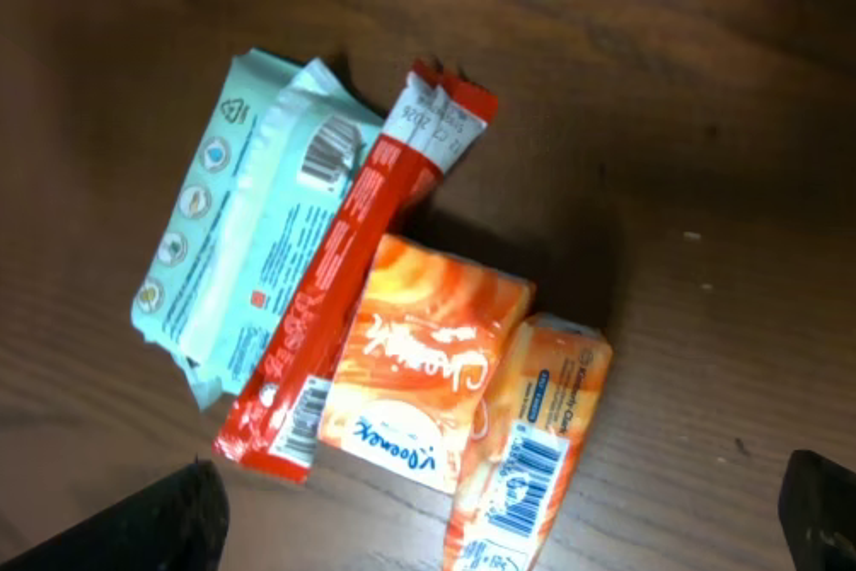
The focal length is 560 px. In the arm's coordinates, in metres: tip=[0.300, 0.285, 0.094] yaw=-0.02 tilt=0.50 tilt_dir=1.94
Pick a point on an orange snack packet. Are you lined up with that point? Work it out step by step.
Orange snack packet: pixel (537, 408)
Spot straight below the gripper: (534, 443)
Offset right in the picture ≈ 0.001 m
Offset up in the picture ≈ 0.010 m
Picture right, in the arm's axes = (cos(yaw), sin(yaw)) = (cos(-0.02), sin(-0.02)) = (1.000, -0.020)
Picture up, in the arm's axes = (-sin(yaw), cos(yaw)) = (0.020, 1.000)
Move = offset right × picture right + offset up × picture up = 0.001 × (1.000, -0.020) + 0.010 × (0.020, 1.000) = (0.001, 0.010) m
Goal = tip + move = (0.300, 0.285) + (0.001, 0.010) = (0.301, 0.295) m
Length of the move = √(0.001² + 0.010²) = 0.010 m
Lined up (within 0.02 m)? 0.010 < 0.02, so yes
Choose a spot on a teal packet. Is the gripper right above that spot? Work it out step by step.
Teal packet: pixel (290, 133)
Spot straight below the gripper: (534, 443)
Offset right in the picture ≈ -0.089 m
Offset up in the picture ≈ 0.097 m
Picture right, in the arm's axes = (cos(yaw), sin(yaw)) = (cos(-0.02), sin(-0.02)) = (1.000, -0.020)
Picture up, in the arm's axes = (-sin(yaw), cos(yaw)) = (0.020, 1.000)
Move = offset right × picture right + offset up × picture up = -0.089 × (1.000, -0.020) + 0.097 × (0.020, 1.000) = (-0.087, 0.099) m
Goal = tip + move = (0.300, 0.285) + (-0.087, 0.099) = (0.213, 0.384) m
Length of the move = √((-0.087)² + 0.099²) = 0.132 m
Lined up (within 0.02 m)? 0.132 ≥ 0.02, so no
